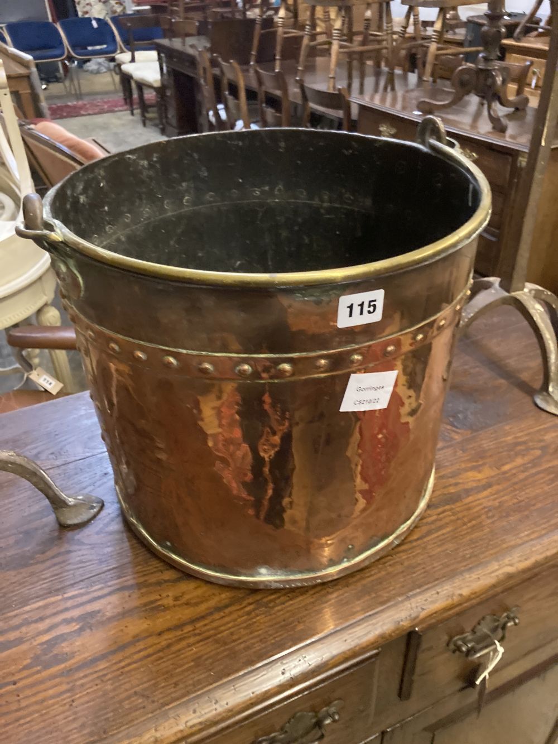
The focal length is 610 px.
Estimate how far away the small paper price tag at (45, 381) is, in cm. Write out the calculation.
Edges: (31, 370), (59, 392)
Actual size ≈ 7.9 cm
Apparent size = sqrt((59 - 31)^2 + (392 - 370)^2) = 36 px
Distance = focal length * actual size / apparent size = 610 * 7.9 / 36 = 133.9 cm
